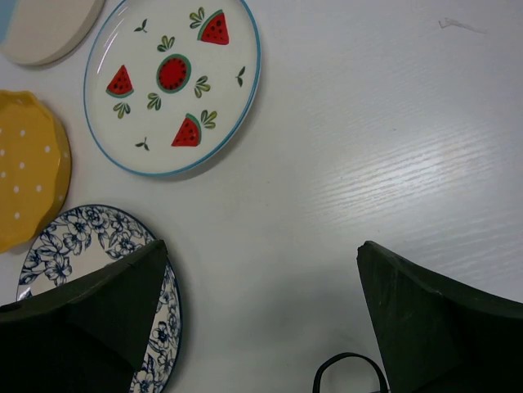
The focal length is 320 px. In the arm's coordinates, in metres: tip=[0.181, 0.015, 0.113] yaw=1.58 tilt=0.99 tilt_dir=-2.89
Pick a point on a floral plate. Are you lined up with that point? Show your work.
Floral plate: pixel (90, 237)
Where the gripper would land if lowered vertically: (316, 239)
Error right in the image ≈ -0.245 m
Error up in the image ≈ 0.002 m
Image right, in the arm's axes = (cos(yaw), sin(yaw)) = (cos(1.58), sin(1.58)) = (-0.009, 1.000)
Image up, in the arm's axes = (-sin(yaw), cos(yaw)) = (-1.000, -0.009)
Move = error right · image right + error up · image up = -0.245 · (-0.009, 1.000) + 0.002 · (-1.000, -0.009) = (0.000, -0.245) m
Target = tip + move = (0.181, 0.015) + (0.000, -0.245) = (0.181, -0.230) m
Length of the move = √(0.000² + (-0.245)²) = 0.245 m
Lined up (within 0.02 m)? 0.245 ≥ 0.02, so no
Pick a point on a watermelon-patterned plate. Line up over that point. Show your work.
Watermelon-patterned plate: pixel (173, 69)
Where the gripper would land if lowered vertically: (316, 239)
Error right in the image ≈ -0.141 m
Error up in the image ≈ 0.172 m
Image right, in the arm's axes = (cos(yaw), sin(yaw)) = (cos(1.58), sin(1.58)) = (-0.009, 1.000)
Image up, in the arm's axes = (-sin(yaw), cos(yaw)) = (-1.000, -0.009)
Move = error right · image right + error up · image up = -0.141 · (-0.009, 1.000) + 0.172 · (-1.000, -0.009) = (-0.171, -0.143) m
Target = tip + move = (0.181, 0.015) + (-0.171, -0.143) = (0.010, -0.128) m
Length of the move = √((-0.171)² + (-0.143)²) = 0.223 m
Lined up before the move (within 0.02 m)? 0.223 ≥ 0.02, so no
